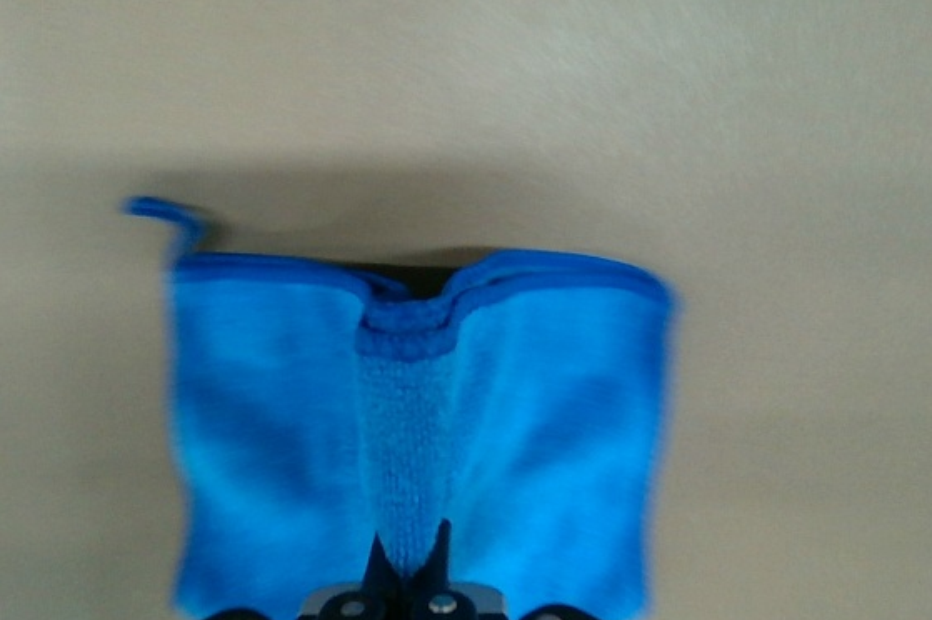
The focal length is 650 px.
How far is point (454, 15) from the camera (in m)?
0.185
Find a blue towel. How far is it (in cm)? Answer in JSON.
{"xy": [427, 440], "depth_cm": 14.8}
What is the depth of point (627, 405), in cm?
20.1
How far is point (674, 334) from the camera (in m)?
0.210
